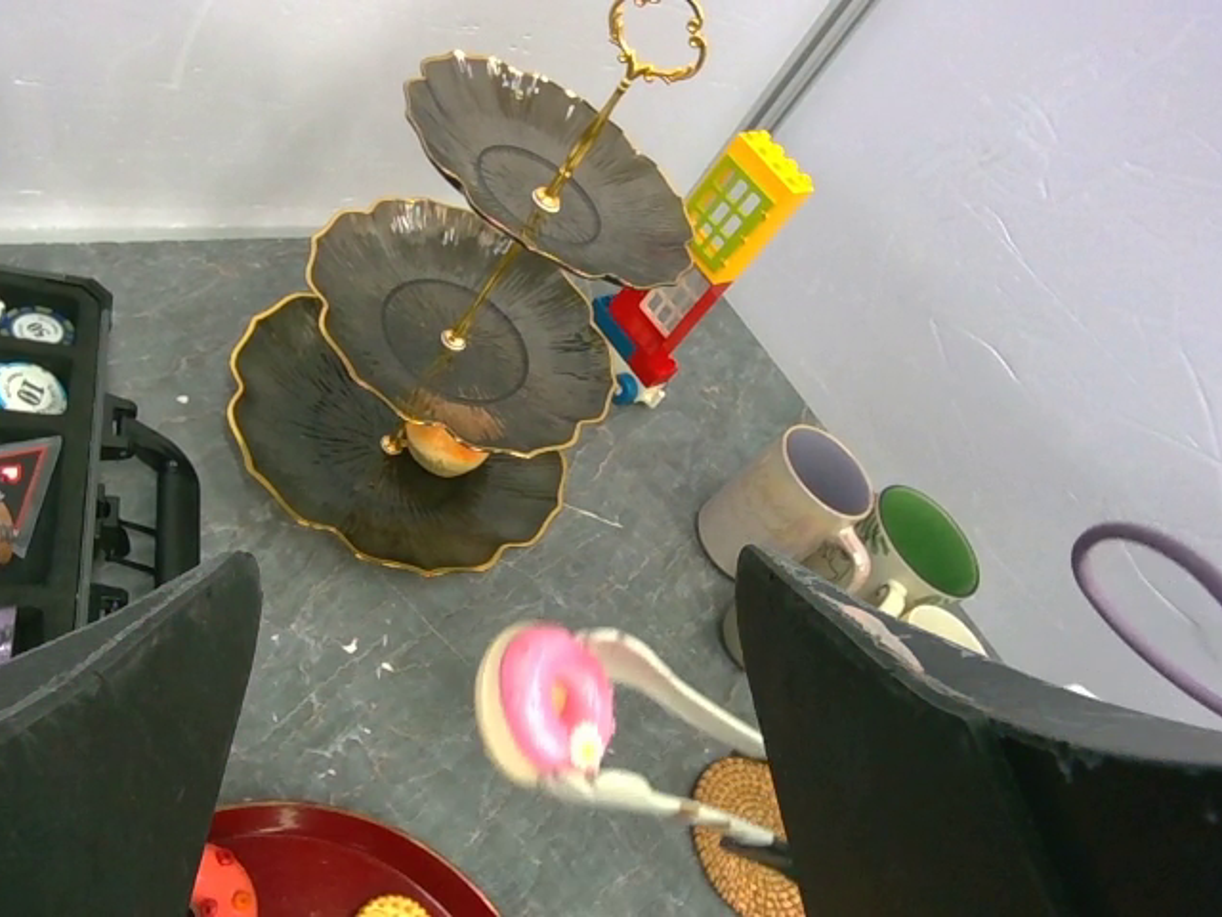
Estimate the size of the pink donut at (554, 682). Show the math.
True size ≈ 5.8 cm
Opposite edges: (552, 626), (561, 771)
Size in the image = sqrt((561 - 552)^2 + (771 - 626)^2) = 145 px
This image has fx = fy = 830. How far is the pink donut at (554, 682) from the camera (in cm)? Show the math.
Depth = focal length * true size / size in the image = 830 * 5.8 / 145 = 33.2 cm
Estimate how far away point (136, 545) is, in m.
0.47
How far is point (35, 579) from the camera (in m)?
0.40
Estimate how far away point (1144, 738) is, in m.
0.07
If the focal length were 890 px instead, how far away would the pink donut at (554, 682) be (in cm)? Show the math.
Depth = focal length * true size / size in the image = 890 * 5.8 / 145 = 35.6 cm
